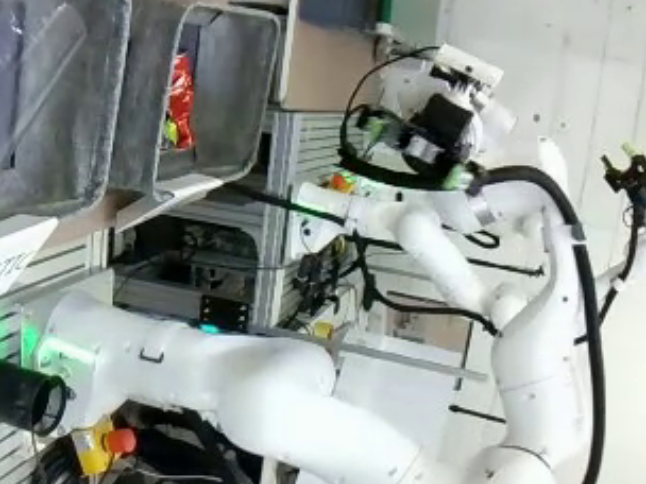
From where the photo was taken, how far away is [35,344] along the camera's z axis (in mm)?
998

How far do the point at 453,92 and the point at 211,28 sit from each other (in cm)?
34.5

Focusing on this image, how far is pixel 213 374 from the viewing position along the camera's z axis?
0.990 metres

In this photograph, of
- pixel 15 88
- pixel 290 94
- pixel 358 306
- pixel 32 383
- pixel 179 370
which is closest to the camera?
pixel 15 88

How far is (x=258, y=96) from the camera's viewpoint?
1068 mm

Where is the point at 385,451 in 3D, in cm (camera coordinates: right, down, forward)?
(8.2, 25.6, 93.2)

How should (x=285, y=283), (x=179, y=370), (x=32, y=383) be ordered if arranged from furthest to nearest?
1. (x=285, y=283)
2. (x=179, y=370)
3. (x=32, y=383)

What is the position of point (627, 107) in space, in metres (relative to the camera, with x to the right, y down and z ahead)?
(1.464, -0.671, 3.484)

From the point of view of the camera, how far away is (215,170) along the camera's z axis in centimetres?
102.5

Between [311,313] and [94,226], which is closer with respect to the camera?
[94,226]

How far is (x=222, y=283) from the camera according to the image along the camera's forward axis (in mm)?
2477

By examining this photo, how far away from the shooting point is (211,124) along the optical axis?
1.066 meters

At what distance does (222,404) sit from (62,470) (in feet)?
1.032

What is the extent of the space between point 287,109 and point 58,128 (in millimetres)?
1477

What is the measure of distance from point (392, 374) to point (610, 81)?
1894 mm

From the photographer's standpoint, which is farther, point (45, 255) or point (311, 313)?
point (311, 313)

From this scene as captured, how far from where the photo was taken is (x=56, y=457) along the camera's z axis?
3.521 ft

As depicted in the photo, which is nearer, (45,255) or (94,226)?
(94,226)

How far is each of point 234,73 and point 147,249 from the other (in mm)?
1603

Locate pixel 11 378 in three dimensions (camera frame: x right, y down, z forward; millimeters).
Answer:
(-392, 169, 907)

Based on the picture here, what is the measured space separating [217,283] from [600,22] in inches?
89.56

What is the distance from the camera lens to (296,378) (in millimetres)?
967

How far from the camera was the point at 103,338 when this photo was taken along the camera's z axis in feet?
3.313
